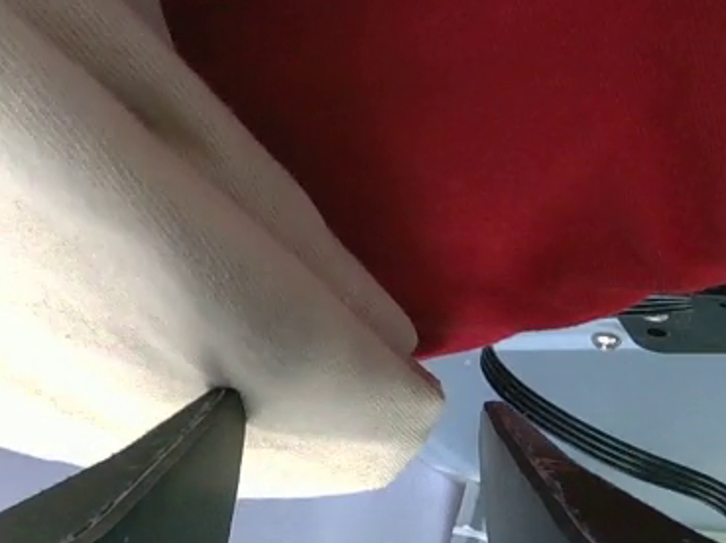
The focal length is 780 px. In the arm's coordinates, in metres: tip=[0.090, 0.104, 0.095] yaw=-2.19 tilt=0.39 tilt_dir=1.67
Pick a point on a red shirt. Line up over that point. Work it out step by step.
Red shirt: pixel (585, 61)
Spot straight below the gripper: (357, 414)
Gap right in the picture ≈ 0.023 m
Gap up in the picture ≈ 0.063 m
Picture right, in the arm's axes = (cos(yaw), sin(yaw)) = (cos(-2.19), sin(-2.19)) = (-0.580, -0.814)
Picture up, in the arm's axes = (-sin(yaw), cos(yaw)) = (0.814, -0.580)
Move = gap right * picture right + gap up * picture up = 0.023 * (-0.580, -0.814) + 0.063 * (0.814, -0.580) = (0.038, -0.055) m
New position = tip + move = (0.090, 0.104) + (0.038, -0.055) = (0.128, 0.049) m
Length of the move = sqrt(0.038^2 + (-0.055)^2) = 0.067 m
Already lined up (within 0.02 m)? 0.067 >= 0.02, so no
